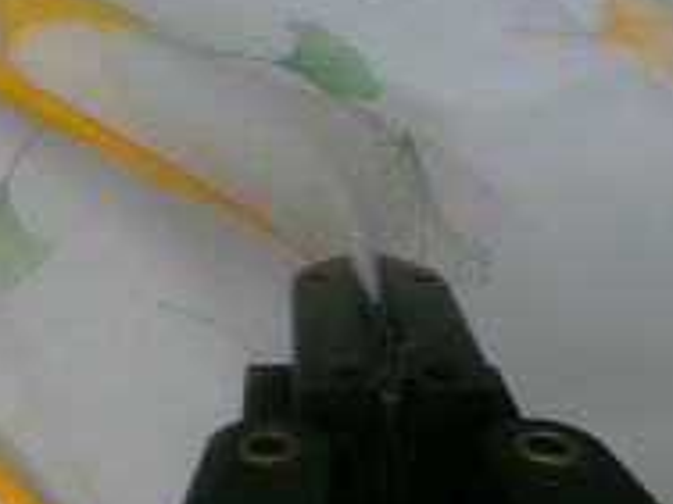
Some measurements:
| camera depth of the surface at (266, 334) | 8.1in. |
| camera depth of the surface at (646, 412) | 7.9in. |
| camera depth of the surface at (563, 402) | 7.9in. |
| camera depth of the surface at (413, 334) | 3.5in. |
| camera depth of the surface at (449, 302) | 3.9in. |
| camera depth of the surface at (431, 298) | 3.9in. |
